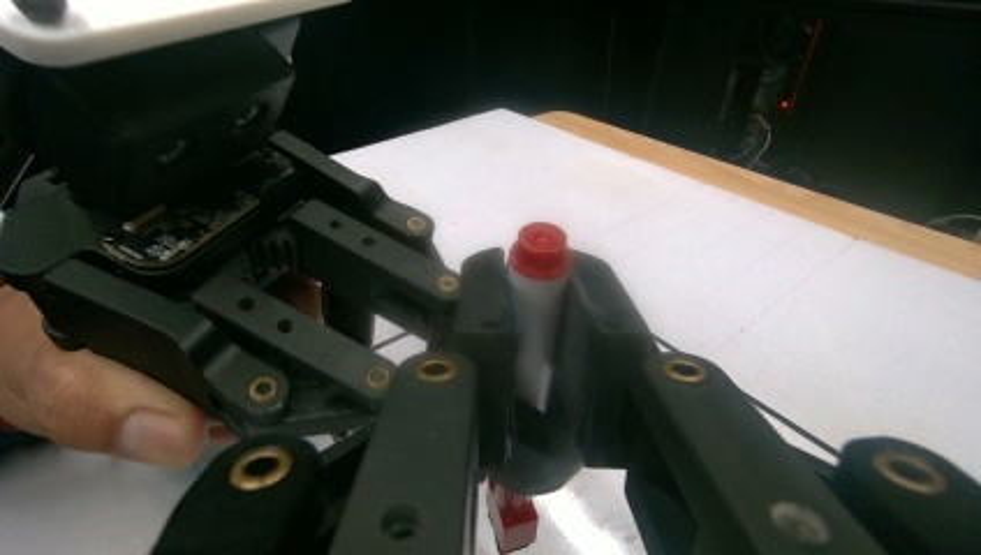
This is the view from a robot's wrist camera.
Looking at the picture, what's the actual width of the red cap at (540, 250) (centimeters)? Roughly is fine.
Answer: 1 centimeter
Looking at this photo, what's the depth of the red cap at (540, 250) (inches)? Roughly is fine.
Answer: 4 inches
